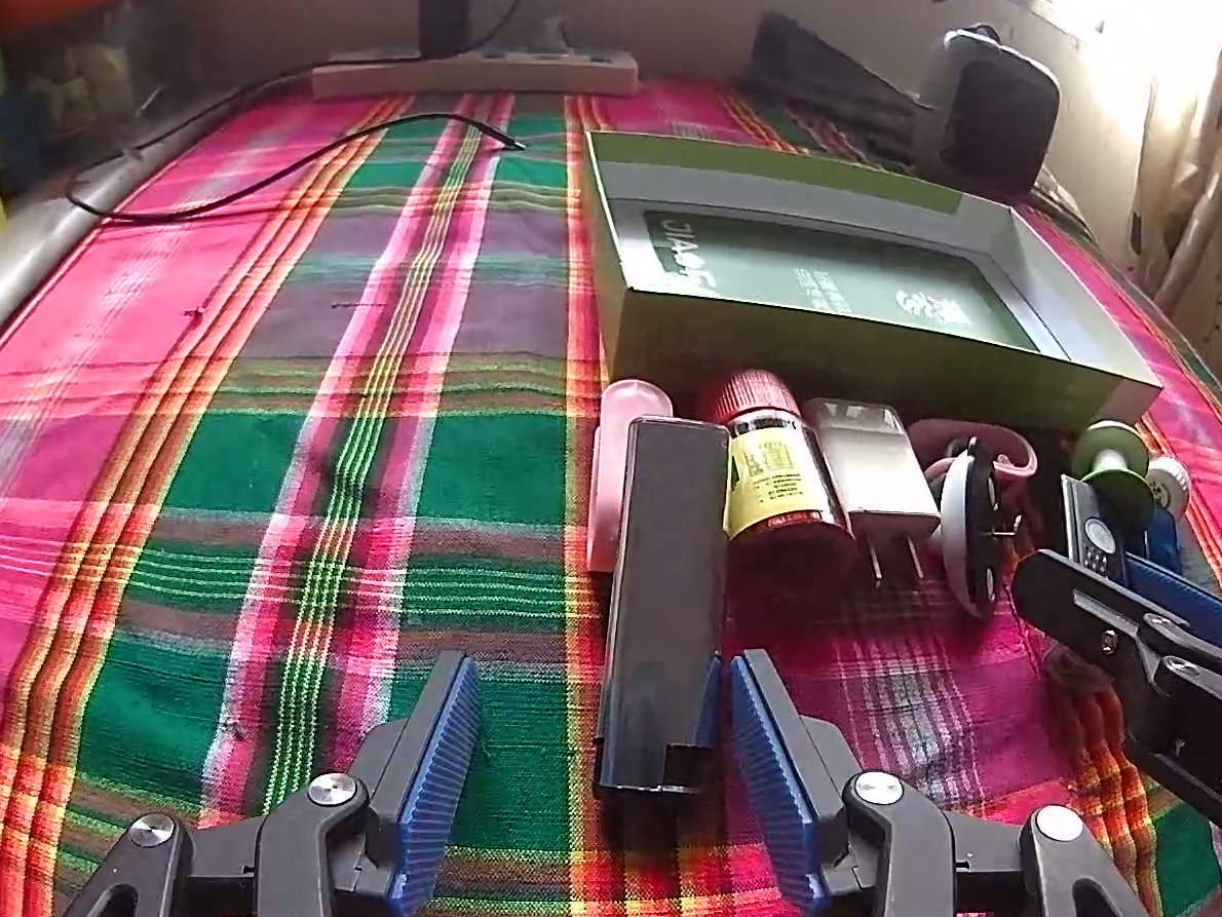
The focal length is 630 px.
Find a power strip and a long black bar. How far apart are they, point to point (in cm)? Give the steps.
Power strip: at (478, 76), depth ≈ 39.5 cm
Long black bar: at (667, 577), depth ≈ 12.2 cm
Difference across the image ≈ 35.4 cm
Depth difference = 39.5 - 12.2 = 27.3 cm
Total distance = √(difference across the image² + depth difference²) = √(35.4² + 27.3²) = 44.7 cm
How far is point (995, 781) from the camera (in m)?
0.120
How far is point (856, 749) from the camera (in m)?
0.124
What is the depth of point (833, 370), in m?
0.178
